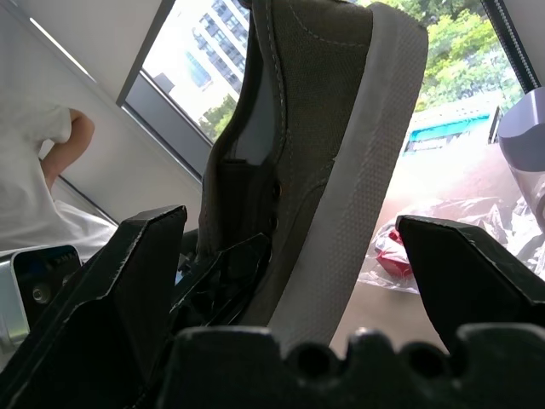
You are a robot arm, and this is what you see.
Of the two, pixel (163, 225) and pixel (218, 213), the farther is pixel (218, 213).
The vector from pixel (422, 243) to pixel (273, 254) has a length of 0.055 m.
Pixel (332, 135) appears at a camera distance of 0.126 m.
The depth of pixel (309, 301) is 0.110 m.
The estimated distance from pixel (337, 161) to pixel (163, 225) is 0.065 m.
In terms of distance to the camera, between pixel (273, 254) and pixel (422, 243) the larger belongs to pixel (273, 254).
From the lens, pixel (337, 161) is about 0.119 m away.
